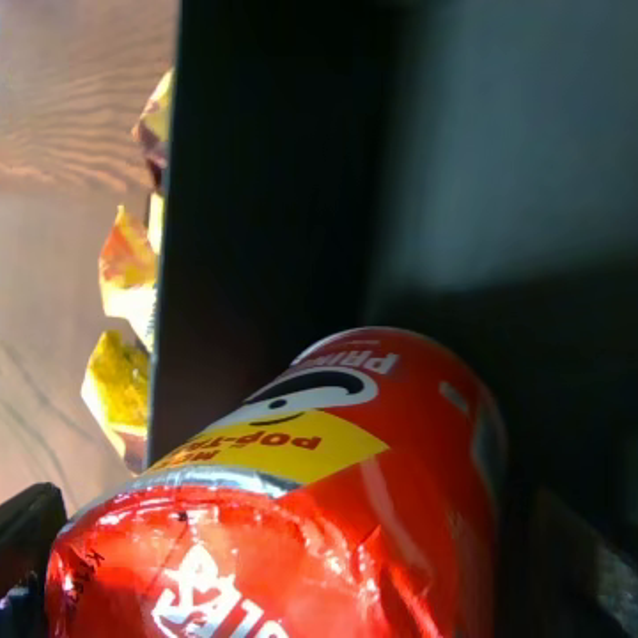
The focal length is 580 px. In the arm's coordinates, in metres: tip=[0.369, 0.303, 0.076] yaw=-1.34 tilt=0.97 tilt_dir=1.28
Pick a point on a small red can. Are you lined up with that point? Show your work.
Small red can: at (305, 529)
Where the gripper would land, going straight down: (289, 527)
Gap right in the picture ≈ 0.021 m
Gap up in the picture ≈ 0.010 m
Picture right, in the arm's axes = (cos(yaw), sin(yaw)) = (cos(-1.34), sin(-1.34)) = (0.229, -0.973)
Picture up, in the arm's axes = (-sin(yaw), cos(yaw)) = (0.973, 0.229)
Move = gap right · picture right + gap up · picture up = 0.021 · (0.229, -0.973) + 0.010 · (0.973, 0.229) = (0.015, -0.018) m
New position = tip + move = (0.369, 0.303) + (0.015, -0.018) = (0.384, 0.285) m
Distance to move = √(0.015² + (-0.018)²) = 0.023 m
Lined up (within 0.02 m)? 0.023 ≥ 0.02, so no
